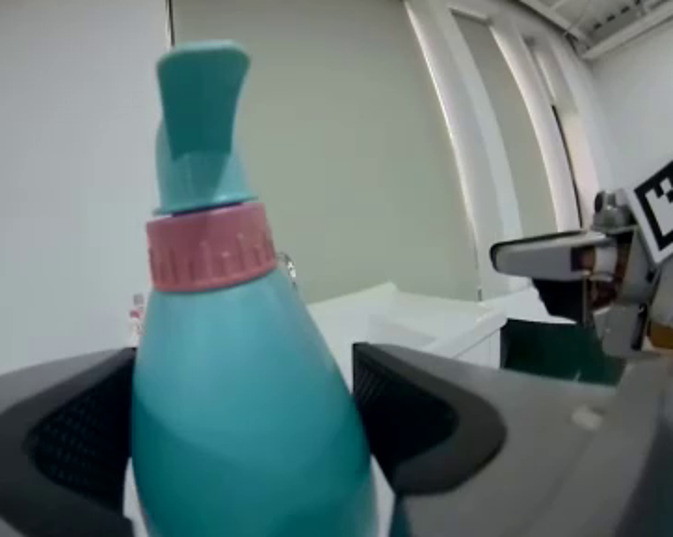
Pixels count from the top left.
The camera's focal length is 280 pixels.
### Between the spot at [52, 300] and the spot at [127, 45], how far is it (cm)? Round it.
I get 101 centimeters.

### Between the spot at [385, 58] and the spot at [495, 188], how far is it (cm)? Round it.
I get 91 centimeters.

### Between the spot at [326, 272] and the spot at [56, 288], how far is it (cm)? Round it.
I get 103 centimeters.

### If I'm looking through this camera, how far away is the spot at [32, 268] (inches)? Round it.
Maybe 23 inches.

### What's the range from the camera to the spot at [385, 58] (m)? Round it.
Around 1.35 meters.

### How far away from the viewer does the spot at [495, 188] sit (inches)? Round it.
It's roughly 58 inches from the lens.

